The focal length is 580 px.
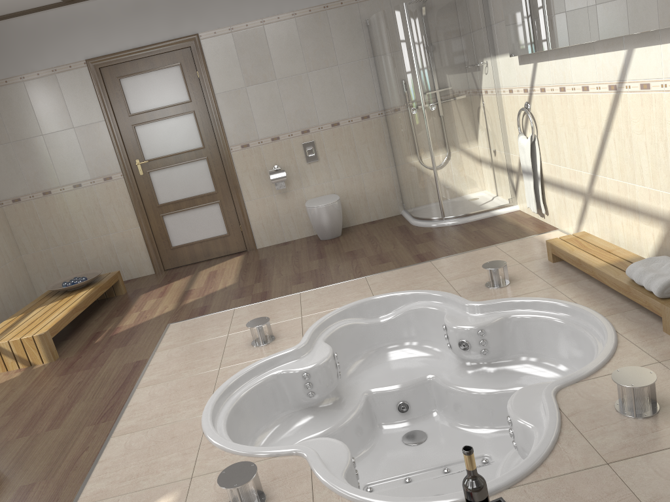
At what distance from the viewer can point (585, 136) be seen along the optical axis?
3638mm

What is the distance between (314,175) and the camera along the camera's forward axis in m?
5.81

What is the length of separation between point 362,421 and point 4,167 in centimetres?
436

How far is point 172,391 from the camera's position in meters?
3.21

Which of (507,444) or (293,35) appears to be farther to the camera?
(293,35)

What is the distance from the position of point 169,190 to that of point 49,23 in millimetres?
1820

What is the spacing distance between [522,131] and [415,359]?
2.11 meters

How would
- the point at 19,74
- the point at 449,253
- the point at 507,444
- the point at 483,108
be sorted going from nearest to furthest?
the point at 507,444
the point at 449,253
the point at 483,108
the point at 19,74

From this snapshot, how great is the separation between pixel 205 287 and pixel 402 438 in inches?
93.0

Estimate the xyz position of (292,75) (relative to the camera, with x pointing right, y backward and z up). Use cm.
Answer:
(-41, -555, 168)

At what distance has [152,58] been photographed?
5.43 metres

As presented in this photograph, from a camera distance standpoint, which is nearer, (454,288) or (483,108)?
(454,288)

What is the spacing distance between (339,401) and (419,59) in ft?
9.56

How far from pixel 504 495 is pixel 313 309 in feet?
7.16

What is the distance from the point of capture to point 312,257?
17.0 ft

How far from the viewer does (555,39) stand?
354 centimetres

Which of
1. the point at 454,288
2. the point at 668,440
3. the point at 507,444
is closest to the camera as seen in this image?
the point at 668,440

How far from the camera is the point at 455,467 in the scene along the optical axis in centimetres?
307

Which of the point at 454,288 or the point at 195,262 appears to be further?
the point at 195,262

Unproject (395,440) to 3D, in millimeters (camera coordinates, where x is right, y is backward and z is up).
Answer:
(354, -3394, -1108)

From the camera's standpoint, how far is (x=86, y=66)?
5389mm

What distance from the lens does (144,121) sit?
5564 millimetres

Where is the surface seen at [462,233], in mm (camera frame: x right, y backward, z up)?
(1064, -4851, 150)
